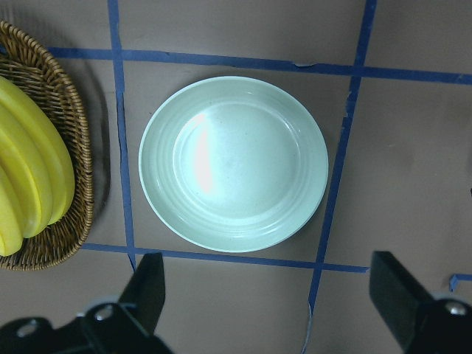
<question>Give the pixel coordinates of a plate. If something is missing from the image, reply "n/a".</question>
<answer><234, 164></answer>
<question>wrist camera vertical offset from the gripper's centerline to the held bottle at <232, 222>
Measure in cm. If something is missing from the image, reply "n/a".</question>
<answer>n/a</answer>
